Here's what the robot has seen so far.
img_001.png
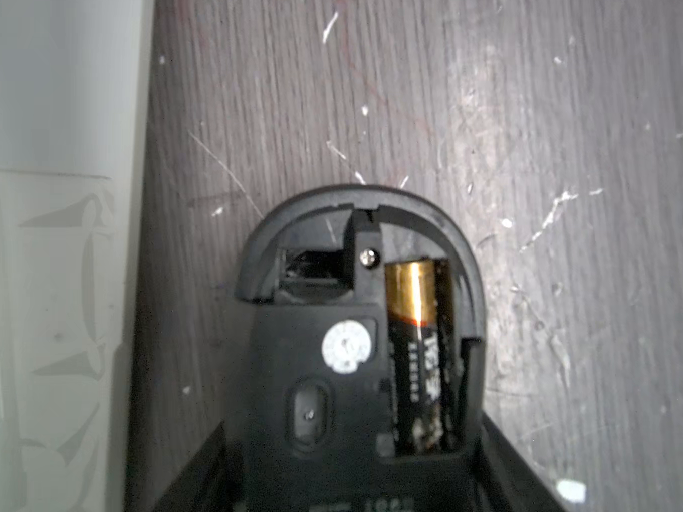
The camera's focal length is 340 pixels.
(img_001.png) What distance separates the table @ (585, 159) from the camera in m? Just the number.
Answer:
0.100
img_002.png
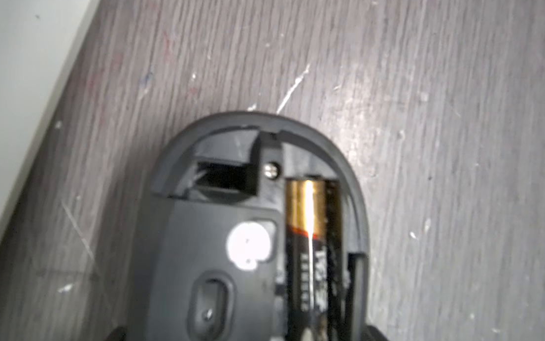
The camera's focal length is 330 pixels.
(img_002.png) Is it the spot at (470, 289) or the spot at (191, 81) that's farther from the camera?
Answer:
spot at (470, 289)
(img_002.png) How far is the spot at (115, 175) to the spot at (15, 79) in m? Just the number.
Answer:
0.035
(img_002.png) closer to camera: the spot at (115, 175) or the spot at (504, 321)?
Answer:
spot at (115, 175)
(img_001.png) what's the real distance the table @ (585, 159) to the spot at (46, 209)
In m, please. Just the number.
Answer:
0.155
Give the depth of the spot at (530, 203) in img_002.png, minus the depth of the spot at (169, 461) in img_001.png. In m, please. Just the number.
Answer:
0.031
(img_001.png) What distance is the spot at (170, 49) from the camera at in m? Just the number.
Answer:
0.097
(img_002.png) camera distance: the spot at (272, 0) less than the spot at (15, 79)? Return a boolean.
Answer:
False
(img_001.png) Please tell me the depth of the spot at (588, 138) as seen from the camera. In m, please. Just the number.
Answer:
0.100
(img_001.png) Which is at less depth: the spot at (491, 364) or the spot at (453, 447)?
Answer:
spot at (453, 447)
